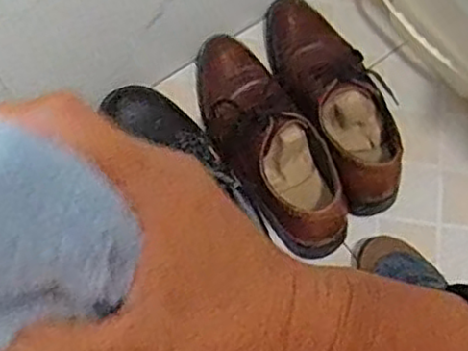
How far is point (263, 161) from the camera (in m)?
0.717
